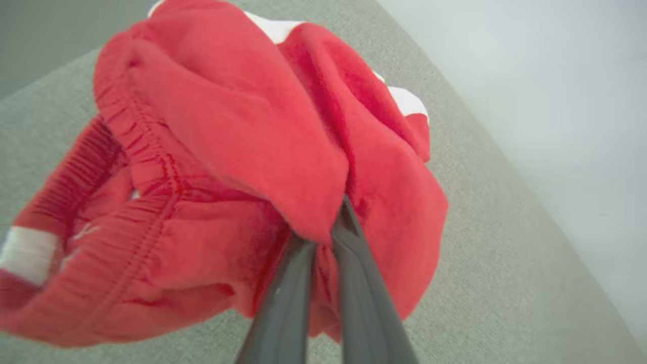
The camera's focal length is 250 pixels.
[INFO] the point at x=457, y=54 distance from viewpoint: 0.360 metres
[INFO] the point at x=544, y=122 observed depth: 0.364 metres
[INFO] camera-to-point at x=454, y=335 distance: 0.196 metres
